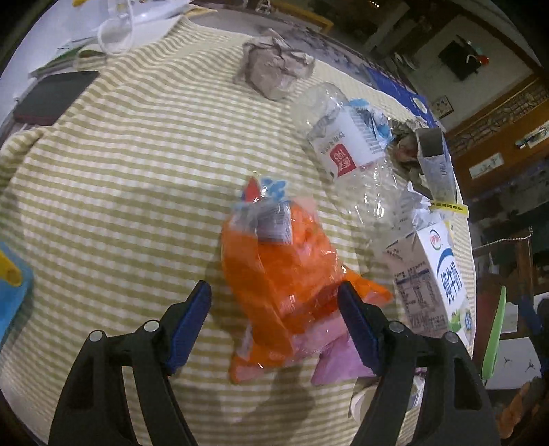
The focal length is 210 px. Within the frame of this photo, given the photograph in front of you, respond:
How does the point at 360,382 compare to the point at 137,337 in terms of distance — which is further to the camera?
the point at 360,382

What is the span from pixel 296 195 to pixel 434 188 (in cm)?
20.4

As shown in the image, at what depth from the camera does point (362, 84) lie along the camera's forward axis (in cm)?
30.1

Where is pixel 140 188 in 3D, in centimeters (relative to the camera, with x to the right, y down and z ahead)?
(-9.7, -3.1, 12.8)

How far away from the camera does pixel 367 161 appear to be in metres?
0.145

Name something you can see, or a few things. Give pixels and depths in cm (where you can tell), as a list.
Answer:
- dark phone (55, 96)
- purple wrapper (339, 364): 13.2 cm
- white milk carton (432, 275): 10.9 cm
- brown paper ball (274, 68): 16.7 cm
- clear plastic bottle (346, 143)
- orange plastic wrapper (274, 275): 9.2 cm

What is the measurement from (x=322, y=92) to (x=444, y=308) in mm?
194

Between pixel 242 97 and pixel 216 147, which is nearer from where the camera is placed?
pixel 216 147

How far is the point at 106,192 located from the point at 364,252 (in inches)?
8.78

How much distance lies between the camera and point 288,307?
93 millimetres

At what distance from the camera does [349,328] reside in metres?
0.090

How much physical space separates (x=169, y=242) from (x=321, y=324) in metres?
0.107

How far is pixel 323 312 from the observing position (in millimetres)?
102

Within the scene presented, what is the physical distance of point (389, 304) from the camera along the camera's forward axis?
0.180 m

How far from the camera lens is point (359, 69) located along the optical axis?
34.1 cm

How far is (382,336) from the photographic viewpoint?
6.8 centimetres

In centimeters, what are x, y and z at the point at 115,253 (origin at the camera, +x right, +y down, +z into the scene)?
(-10.6, 1.5, 11.1)
